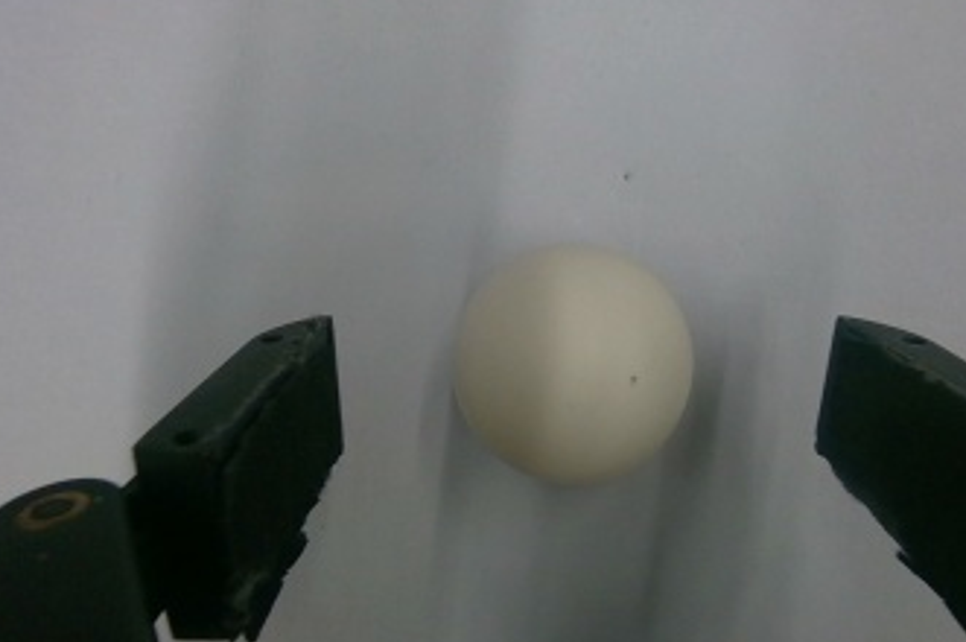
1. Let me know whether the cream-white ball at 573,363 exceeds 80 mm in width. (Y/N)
N
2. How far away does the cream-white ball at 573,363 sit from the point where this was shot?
9.3 cm, roughly.
